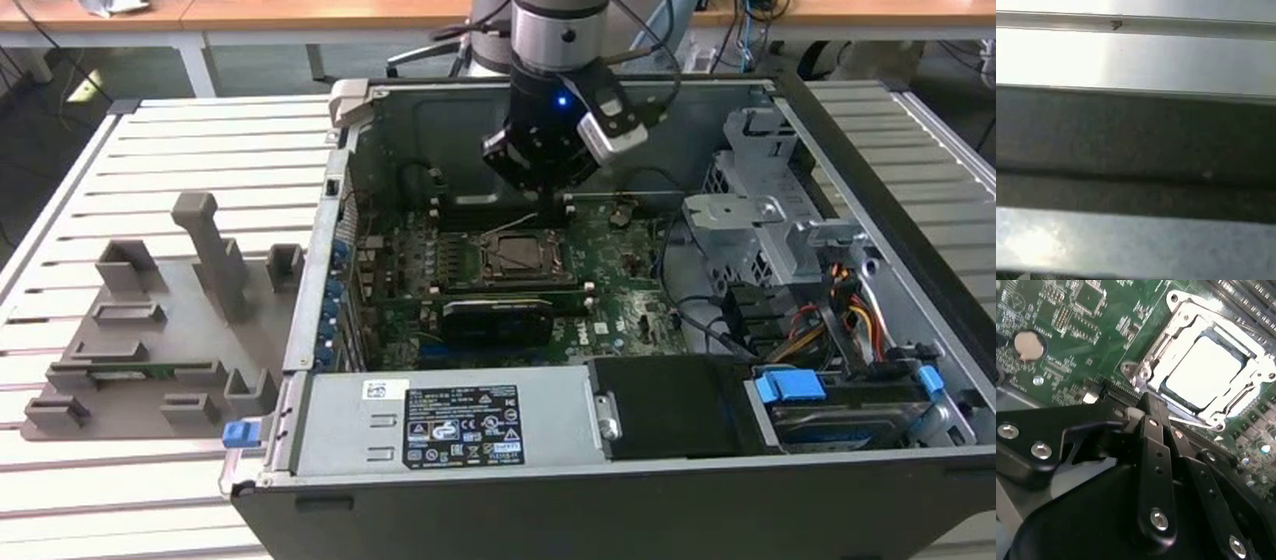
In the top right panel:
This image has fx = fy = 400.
Checking: how far is the point at 1047,81 from my camera right now?
approximately 23.5 cm

Distance of the case wall at 1179,54 from the lens?
approximately 22.9 cm

Is distance camera to the point at 1146,21 smaller than 50 cm?
yep

Now find how far the point at 1047,76 is from the case wall at 1179,54.
approximately 7.6 cm

I'd like the distance from the camera to the point at 1047,76.
approximately 23.5 cm

Say how far the point at 1107,19 is from the point at 998,10.
approximately 6.1 cm

